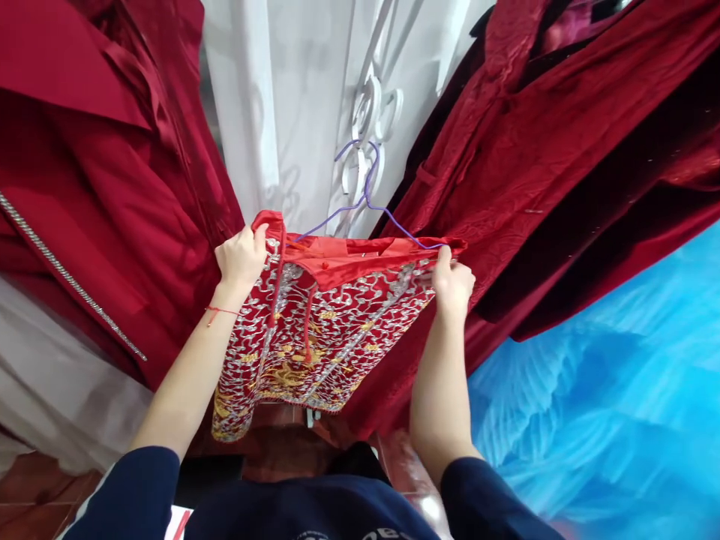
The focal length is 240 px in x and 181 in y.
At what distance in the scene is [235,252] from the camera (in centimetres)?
28.3

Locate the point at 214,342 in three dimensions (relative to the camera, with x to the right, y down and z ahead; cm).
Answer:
(-18.6, 12.6, 27.2)

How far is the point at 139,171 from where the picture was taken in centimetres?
25.7

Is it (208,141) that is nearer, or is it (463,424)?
(463,424)

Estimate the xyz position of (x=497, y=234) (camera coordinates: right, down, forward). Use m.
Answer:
(0.210, -0.074, 0.433)

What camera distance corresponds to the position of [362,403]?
883 mm

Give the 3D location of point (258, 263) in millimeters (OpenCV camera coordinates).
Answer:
(-142, -13, 311)

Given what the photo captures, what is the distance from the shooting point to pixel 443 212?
490mm

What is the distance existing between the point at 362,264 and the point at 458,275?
14.1cm

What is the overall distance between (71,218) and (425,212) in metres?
0.562

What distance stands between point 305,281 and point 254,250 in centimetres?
11.3

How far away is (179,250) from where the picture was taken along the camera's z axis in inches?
14.18

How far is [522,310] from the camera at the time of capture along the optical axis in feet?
1.676

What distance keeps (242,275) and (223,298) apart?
0.049 metres

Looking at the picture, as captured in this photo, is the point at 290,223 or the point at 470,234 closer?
the point at 470,234

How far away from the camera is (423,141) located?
1.874ft

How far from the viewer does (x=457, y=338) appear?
1.170 ft

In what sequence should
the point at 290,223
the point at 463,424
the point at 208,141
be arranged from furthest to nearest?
the point at 290,223, the point at 208,141, the point at 463,424

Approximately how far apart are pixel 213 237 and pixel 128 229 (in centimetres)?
15.5

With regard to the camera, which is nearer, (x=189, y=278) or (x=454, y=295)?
(x=454, y=295)

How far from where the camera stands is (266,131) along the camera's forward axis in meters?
0.503

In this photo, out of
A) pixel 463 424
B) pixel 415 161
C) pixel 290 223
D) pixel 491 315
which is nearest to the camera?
pixel 463 424

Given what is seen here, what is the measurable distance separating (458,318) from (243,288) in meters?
0.301
